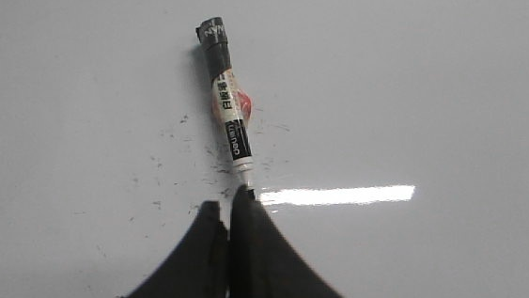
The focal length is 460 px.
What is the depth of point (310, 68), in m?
0.362
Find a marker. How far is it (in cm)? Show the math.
Position in the image: (231, 102)
Opposite edges: (203, 22), (252, 164)
Apparent span = sqrt((252 - 203)^2 + (164 - 22)^2) = 150 px
Actual span: about 11.1 cm
Depth = focal length * actual span / apparent span = 460 * 11.1 / 150 = 34.0 cm
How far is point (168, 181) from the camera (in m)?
0.343
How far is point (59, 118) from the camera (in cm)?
35.2
